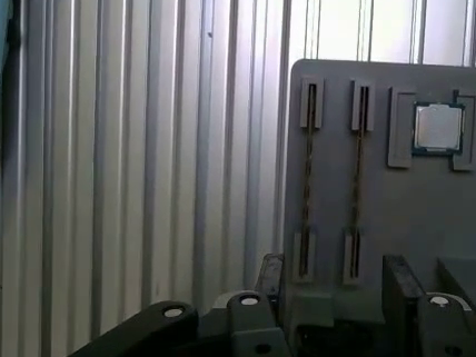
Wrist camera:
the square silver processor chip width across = 3.4 cm
